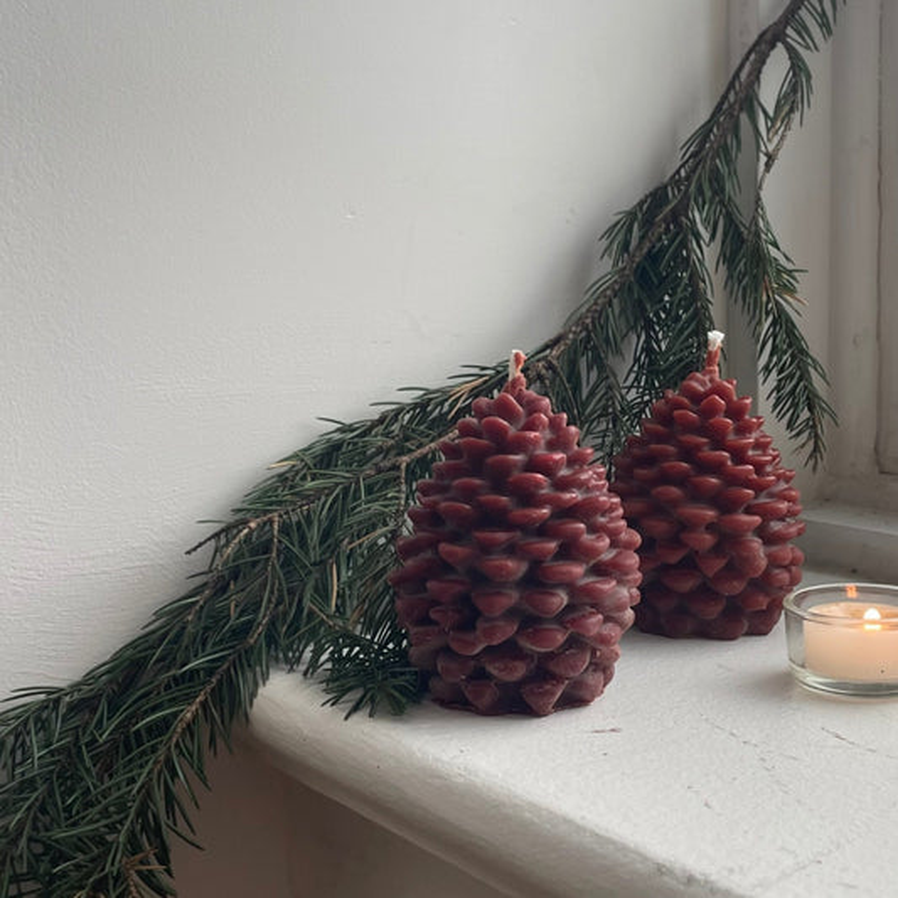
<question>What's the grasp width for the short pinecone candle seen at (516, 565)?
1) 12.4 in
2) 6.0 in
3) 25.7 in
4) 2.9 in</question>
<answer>4</answer>
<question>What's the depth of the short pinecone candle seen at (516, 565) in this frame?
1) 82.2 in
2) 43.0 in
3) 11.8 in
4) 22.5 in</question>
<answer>4</answer>
